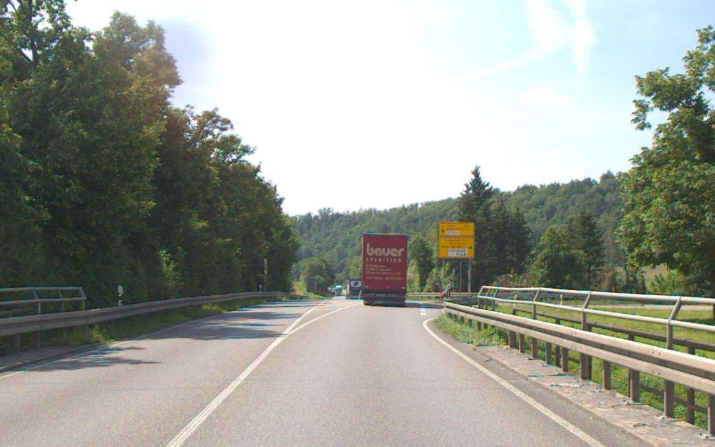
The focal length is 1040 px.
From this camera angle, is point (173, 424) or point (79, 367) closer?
point (173, 424)

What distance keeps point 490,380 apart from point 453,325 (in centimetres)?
1530

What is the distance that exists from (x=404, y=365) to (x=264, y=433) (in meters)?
8.48

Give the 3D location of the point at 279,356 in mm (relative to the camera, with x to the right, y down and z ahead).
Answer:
(-1506, 2457, 20065)

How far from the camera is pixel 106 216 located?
106 ft

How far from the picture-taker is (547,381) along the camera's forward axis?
48.5 ft

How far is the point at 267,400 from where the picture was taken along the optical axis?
42.6ft

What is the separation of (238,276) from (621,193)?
3404 cm

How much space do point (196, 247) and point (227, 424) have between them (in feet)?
147

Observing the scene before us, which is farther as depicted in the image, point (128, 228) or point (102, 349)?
point (128, 228)

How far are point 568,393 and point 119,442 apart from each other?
6200 mm

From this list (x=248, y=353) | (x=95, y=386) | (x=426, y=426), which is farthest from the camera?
(x=248, y=353)

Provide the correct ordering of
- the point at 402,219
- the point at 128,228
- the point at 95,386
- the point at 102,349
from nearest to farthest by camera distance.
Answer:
1. the point at 95,386
2. the point at 102,349
3. the point at 128,228
4. the point at 402,219

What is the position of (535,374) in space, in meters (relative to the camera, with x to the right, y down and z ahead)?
(2.75, 2.23, 16.05)

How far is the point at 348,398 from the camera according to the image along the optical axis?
43.1 feet

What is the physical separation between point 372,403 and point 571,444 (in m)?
3.62

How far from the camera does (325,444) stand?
31.6 feet

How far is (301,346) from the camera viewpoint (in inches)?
903

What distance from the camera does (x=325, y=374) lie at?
54.1 ft

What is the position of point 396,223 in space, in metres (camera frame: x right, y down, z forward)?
(2.17, -0.01, 58.30)

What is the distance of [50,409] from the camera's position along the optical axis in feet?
40.2

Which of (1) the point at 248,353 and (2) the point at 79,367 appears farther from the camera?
(1) the point at 248,353

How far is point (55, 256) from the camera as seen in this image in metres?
30.2
